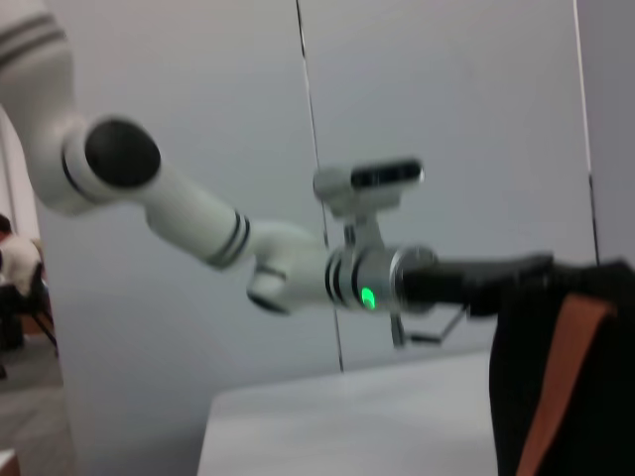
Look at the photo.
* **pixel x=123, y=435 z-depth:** 34.0 inches
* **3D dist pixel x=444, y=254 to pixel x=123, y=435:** 20.9 inches
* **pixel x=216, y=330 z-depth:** 34.1 inches
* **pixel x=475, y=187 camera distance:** 35.0 inches
